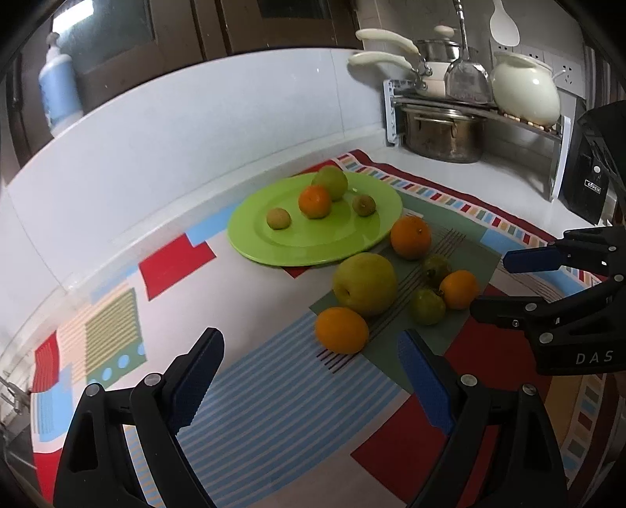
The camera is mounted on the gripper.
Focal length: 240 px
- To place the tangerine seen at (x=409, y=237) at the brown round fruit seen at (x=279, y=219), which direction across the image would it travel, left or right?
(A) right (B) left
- B
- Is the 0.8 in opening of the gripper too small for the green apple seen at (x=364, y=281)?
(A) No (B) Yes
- B
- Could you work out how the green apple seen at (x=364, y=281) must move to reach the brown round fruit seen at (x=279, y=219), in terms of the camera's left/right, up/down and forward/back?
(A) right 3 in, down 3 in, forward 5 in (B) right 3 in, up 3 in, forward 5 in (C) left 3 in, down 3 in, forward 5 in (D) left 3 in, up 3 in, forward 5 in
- D
